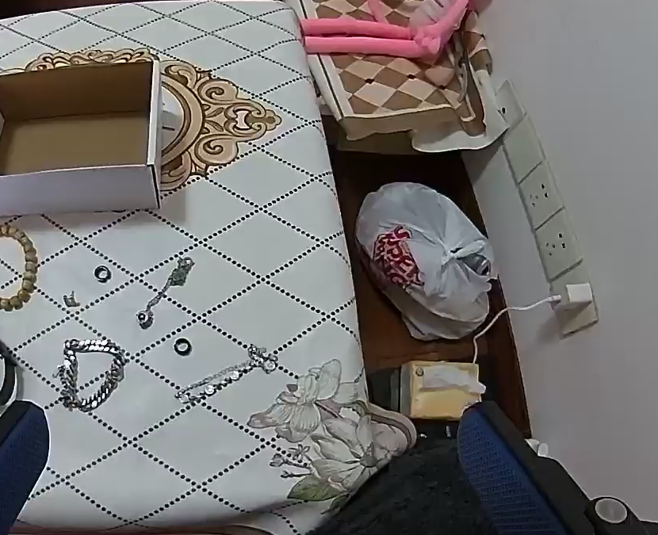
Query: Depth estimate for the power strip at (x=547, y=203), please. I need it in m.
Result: Approximately 0.736 metres.
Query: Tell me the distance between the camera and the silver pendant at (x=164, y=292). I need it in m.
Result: Approximately 0.384 metres.
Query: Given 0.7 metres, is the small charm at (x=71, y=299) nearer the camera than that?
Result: Yes.
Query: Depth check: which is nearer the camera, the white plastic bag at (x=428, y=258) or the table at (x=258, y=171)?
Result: The table.
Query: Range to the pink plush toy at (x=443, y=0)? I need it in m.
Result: Approximately 0.783 metres.
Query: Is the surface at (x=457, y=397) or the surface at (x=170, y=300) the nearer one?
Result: The surface at (x=170, y=300).
